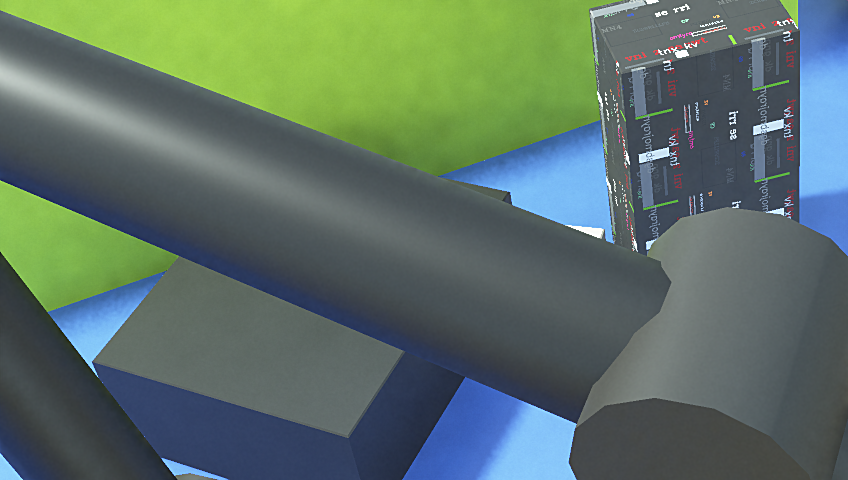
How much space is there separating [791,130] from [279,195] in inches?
18.25

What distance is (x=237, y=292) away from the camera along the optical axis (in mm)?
849

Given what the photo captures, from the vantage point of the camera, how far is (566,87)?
0.996 m

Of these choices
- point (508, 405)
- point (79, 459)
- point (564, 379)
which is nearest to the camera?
point (564, 379)

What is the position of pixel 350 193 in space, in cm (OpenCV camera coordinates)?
(-2.0, -1.2, 42.2)

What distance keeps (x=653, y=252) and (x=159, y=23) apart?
1.666 ft

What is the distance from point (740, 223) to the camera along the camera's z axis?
16.06 inches

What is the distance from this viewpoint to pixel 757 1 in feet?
2.649

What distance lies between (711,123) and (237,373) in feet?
0.895

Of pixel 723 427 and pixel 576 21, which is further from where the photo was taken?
pixel 576 21

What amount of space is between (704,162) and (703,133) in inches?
0.76

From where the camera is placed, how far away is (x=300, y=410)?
77.9cm

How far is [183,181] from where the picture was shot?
0.435 metres

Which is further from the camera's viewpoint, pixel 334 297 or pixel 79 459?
pixel 79 459

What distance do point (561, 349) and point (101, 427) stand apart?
27.9cm

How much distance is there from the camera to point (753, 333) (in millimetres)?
381

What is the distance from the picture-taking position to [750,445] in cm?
36.8

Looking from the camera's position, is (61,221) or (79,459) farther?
(61,221)

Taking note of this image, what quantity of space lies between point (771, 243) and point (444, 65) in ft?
1.865

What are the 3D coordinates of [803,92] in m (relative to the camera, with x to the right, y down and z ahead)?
(0.241, -0.094, 1.010)

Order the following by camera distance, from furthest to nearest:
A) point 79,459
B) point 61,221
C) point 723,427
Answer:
1. point 61,221
2. point 79,459
3. point 723,427

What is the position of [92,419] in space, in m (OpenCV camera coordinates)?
(-0.129, 0.070, 0.619)

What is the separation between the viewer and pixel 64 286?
3.151ft
